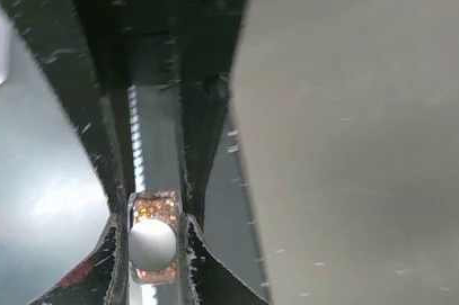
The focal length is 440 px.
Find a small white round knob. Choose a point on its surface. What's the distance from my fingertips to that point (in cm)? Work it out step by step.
Where the fingertips would meet: pixel (158, 224), depth ≈ 14.9 cm
Small white round knob: pixel (152, 239), depth ≈ 15.1 cm
Forward = object depth − fingertip depth = 15.1 − 14.9 = 0.2 cm
Right of the fingertips ≈ -0.2 cm
Down from the fingertips ≈ 0.5 cm
Total distance = √(forward² + right² + down²) = √(0.2² + (-0.2)² + 0.5²) = 0.6 cm
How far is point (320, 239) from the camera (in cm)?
37.3
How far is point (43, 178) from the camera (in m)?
0.577
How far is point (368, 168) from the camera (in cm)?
36.7
